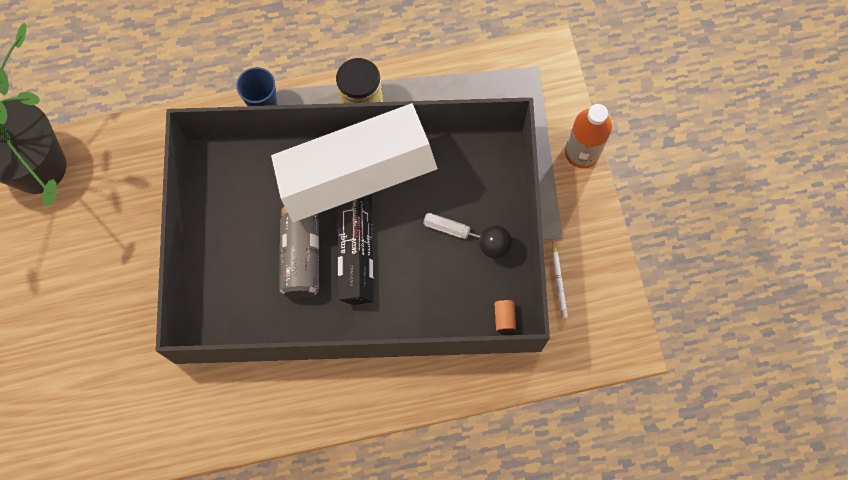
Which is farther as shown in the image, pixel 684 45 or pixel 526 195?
pixel 684 45

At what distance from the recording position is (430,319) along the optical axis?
1634mm

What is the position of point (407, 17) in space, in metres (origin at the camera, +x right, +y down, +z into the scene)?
(-0.047, -0.640, 2.843)

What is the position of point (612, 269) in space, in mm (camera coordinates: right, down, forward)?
(317, 50, 1663)

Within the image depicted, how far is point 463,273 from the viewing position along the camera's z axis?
1.656m

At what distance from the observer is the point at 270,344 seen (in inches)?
59.26

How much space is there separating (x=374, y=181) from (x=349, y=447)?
1127mm

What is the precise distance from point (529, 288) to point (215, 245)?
1.751 feet

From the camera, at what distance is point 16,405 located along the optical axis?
1.603m

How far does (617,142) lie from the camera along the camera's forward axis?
8.960 feet

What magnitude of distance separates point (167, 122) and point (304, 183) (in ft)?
0.852

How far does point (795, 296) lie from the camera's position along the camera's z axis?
8.548 feet

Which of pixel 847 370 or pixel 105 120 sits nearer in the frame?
pixel 105 120

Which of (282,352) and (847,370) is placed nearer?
(282,352)

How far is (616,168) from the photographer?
2.709 meters

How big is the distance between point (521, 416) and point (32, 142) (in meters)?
1.413

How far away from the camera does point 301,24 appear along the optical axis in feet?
9.311
